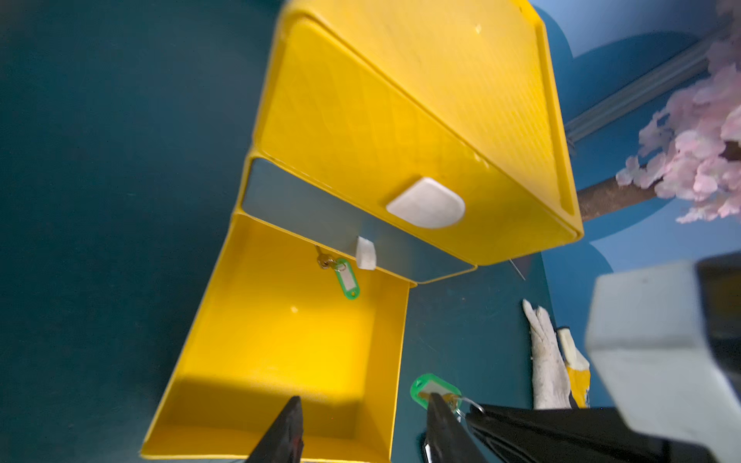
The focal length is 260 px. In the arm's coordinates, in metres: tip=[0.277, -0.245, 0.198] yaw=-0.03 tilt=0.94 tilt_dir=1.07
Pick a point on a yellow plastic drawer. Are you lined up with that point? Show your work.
Yellow plastic drawer: pixel (281, 340)
Spot straight below the gripper: (261, 361)
Gap right in the picture ≈ 0.016 m
Gap up in the picture ≈ 0.018 m
Picture right, in the arm's axes = (cos(yaw), sin(yaw)) = (cos(-0.03), sin(-0.03)) = (1.000, -0.030)
Picture up, in the arm's axes = (-sin(yaw), cos(yaw)) = (0.030, 1.000)
Move = gap right * picture right + gap up * picture up = 0.016 * (1.000, -0.030) + 0.018 * (0.030, 1.000) = (0.017, 0.018) m
Target = tip + move = (0.277, -0.245) + (0.017, 0.018) = (0.294, -0.227) m
Length of the move = sqrt(0.017^2 + 0.018^2) = 0.025 m
Lined up (within 0.02 m)? 0.025 >= 0.02, so no
